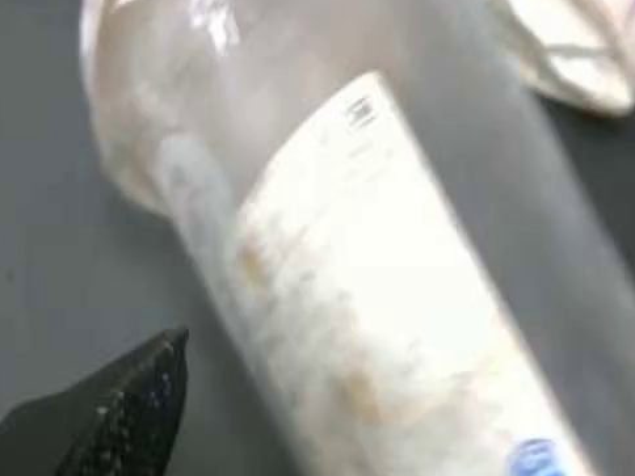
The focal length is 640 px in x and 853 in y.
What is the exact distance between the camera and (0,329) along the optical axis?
0.178 m

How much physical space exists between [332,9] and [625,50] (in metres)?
0.134

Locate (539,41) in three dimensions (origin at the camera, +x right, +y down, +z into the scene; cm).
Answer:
(7.7, -5.1, 21.6)

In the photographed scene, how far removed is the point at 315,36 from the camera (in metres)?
0.121

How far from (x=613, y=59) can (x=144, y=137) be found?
159 millimetres

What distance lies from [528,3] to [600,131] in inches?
1.70

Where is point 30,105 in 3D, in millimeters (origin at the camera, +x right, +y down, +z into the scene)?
(-91, -31, 221)

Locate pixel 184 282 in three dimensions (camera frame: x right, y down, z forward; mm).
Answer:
(-37, 10, 188)

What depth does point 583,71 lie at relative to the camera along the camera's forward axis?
21.7 centimetres

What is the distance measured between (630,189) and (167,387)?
0.538 ft

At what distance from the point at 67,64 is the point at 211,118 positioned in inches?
5.01

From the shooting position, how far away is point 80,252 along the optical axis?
192 mm

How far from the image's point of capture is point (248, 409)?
0.168 m

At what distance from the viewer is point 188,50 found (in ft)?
0.425

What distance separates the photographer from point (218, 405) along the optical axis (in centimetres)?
16.9

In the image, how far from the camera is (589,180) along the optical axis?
20.8cm

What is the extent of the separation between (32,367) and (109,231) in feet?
0.124

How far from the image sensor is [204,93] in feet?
0.417
